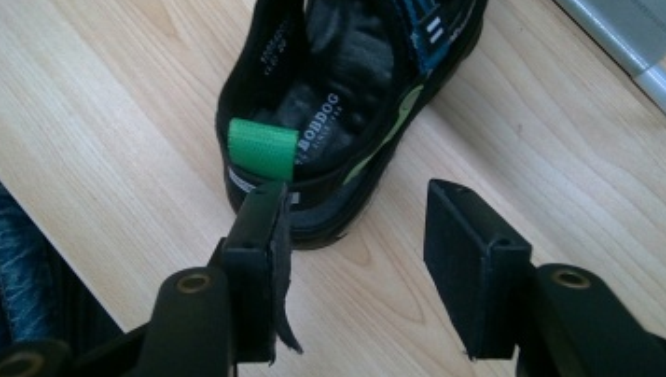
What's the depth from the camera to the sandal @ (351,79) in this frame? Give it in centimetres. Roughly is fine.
18 centimetres
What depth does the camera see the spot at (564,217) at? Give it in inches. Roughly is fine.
8 inches
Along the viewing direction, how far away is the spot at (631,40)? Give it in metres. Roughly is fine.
0.20 metres
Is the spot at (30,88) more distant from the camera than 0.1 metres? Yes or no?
yes
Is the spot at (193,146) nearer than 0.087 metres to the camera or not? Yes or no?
no
